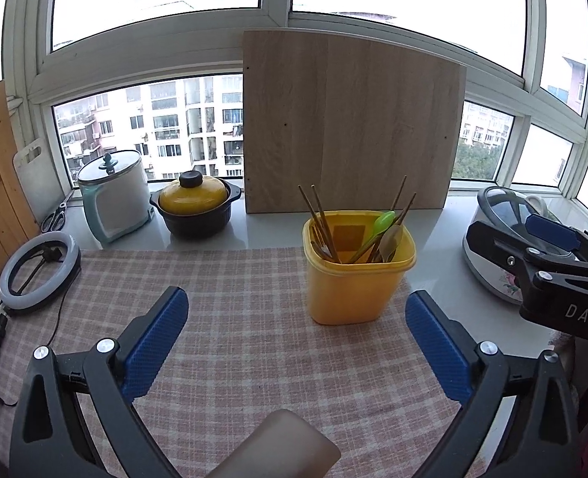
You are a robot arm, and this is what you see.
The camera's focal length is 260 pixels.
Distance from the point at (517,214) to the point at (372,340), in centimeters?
40.6 centimeters

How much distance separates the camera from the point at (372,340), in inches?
14.5 inches

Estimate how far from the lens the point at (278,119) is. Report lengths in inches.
20.1 inches

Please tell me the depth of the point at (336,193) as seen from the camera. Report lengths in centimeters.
62.2 centimeters

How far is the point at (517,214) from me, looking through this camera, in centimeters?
40.8 centimeters

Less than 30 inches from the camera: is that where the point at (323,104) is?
yes

